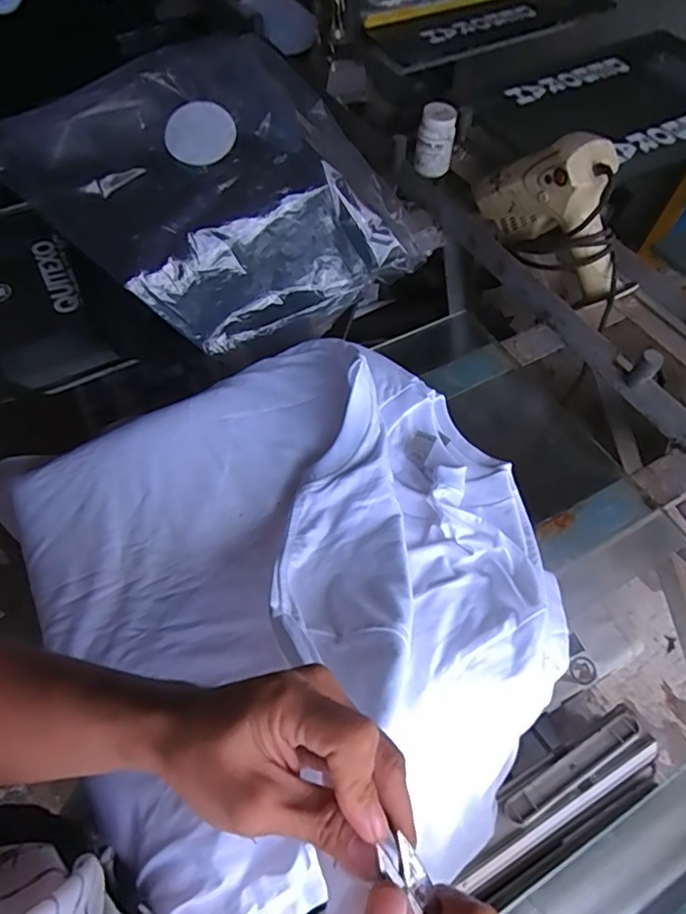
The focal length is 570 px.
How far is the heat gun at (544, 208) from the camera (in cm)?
81.2
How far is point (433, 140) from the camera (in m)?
1.000
